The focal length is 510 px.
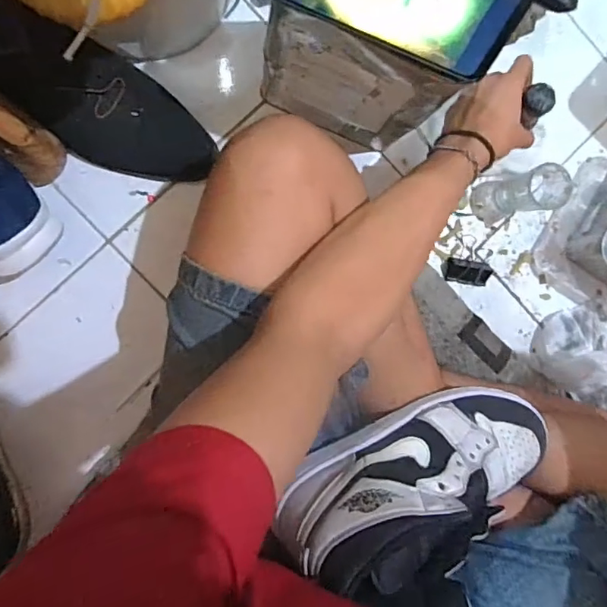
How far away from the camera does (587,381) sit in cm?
59.5

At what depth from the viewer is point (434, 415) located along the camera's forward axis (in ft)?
1.507

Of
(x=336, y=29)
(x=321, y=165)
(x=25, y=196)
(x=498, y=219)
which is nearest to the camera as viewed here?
(x=336, y=29)

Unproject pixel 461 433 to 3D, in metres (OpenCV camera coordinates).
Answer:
(0.137, 0.111, 0.451)

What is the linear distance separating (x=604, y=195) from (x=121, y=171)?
1.872 feet

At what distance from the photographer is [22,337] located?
569 millimetres

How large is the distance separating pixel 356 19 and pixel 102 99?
30.3cm

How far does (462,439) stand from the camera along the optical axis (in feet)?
1.467

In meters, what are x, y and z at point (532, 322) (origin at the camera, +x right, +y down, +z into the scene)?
(0.284, 0.022, 0.634)

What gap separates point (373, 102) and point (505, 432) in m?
0.332

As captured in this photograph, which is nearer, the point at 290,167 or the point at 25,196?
the point at 290,167

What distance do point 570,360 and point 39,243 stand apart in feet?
1.912

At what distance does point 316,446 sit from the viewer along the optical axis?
451 mm

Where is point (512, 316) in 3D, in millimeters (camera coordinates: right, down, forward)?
(259, 15, 632)

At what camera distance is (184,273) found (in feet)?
1.383

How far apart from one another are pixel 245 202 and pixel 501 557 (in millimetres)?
408

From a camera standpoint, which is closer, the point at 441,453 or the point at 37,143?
the point at 441,453

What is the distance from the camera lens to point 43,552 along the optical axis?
0.672ft

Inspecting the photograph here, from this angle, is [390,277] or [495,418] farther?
[495,418]

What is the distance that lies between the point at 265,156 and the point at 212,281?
0.341 ft

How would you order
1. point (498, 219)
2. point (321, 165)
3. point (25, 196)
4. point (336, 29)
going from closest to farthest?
point (336, 29)
point (321, 165)
point (25, 196)
point (498, 219)

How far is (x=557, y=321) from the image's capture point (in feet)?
2.053

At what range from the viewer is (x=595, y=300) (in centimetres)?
63.9
